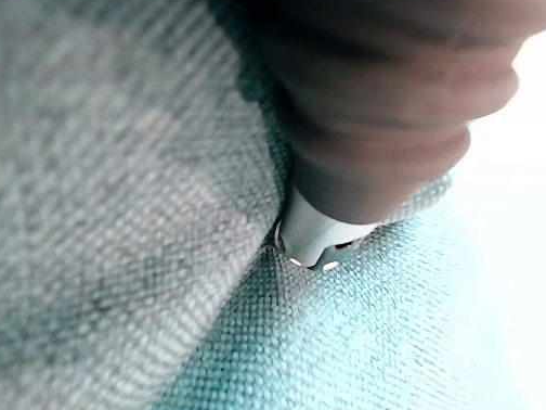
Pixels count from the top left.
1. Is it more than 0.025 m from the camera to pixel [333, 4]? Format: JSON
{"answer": true}
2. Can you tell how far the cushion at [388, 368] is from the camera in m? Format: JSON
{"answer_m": 0.093}
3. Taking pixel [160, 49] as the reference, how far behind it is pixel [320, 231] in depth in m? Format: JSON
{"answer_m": 0.024}
